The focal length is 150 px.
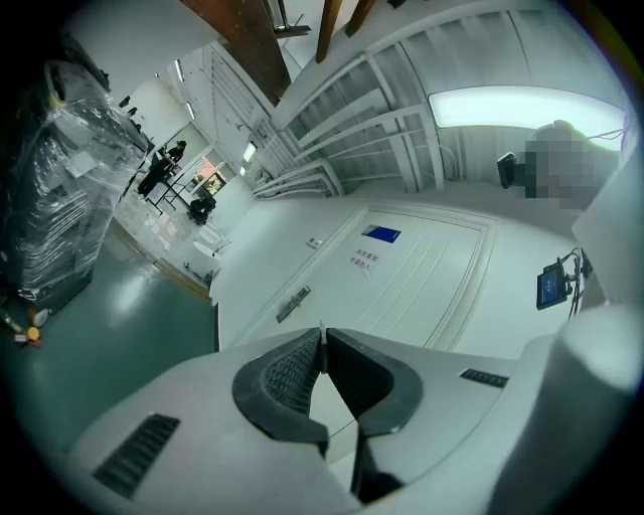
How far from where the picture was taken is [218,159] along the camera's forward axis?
377.3 centimetres

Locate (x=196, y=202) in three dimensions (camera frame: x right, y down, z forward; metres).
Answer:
(-3.960, -1.730, 3.938)

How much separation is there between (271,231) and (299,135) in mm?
1521

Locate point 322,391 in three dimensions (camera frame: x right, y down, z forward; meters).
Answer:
(0.010, 0.655, 0.592)

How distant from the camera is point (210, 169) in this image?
3757 mm

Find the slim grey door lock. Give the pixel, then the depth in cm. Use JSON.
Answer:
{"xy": [294, 304], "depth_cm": 108.1}

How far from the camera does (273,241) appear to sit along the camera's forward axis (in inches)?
83.32

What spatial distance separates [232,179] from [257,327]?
508.0 cm

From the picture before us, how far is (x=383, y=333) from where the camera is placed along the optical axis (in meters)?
0.648

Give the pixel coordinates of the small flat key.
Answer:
(323, 328)

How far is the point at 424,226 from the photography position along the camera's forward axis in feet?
2.936

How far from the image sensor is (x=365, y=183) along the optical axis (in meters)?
1.747

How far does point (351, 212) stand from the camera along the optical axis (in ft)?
4.873

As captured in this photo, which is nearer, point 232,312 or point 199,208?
point 232,312

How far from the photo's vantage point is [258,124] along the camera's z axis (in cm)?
209.9

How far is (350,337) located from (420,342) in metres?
0.691

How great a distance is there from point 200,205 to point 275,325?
16.721 feet

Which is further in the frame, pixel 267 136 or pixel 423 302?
pixel 267 136

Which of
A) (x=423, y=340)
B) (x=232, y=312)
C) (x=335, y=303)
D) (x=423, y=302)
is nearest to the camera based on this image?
(x=423, y=340)
